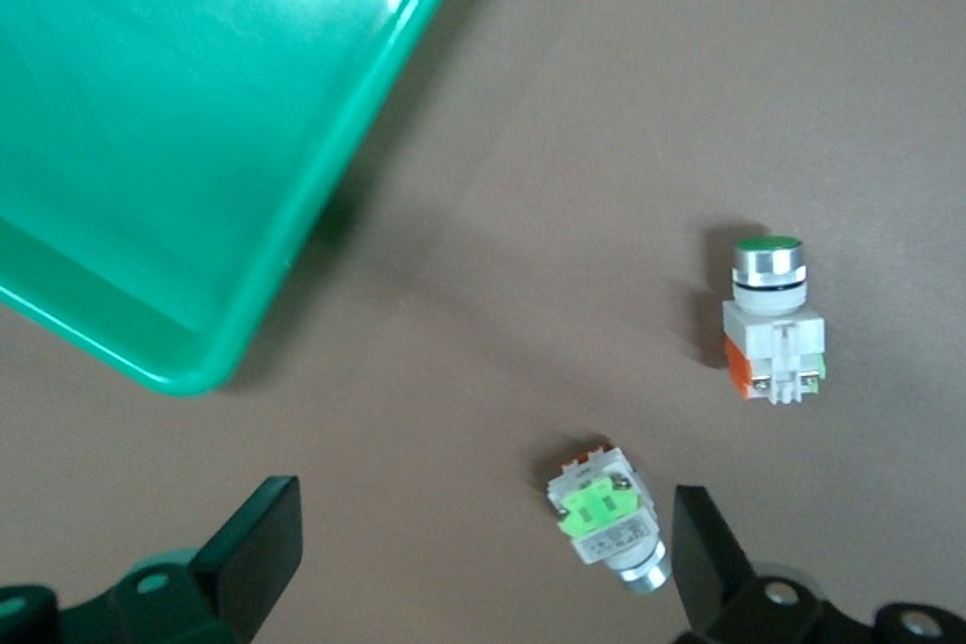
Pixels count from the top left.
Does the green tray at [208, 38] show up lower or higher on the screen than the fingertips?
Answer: higher
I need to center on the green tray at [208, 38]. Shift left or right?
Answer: left
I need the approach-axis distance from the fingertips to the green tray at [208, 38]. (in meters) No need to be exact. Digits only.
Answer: 0.11
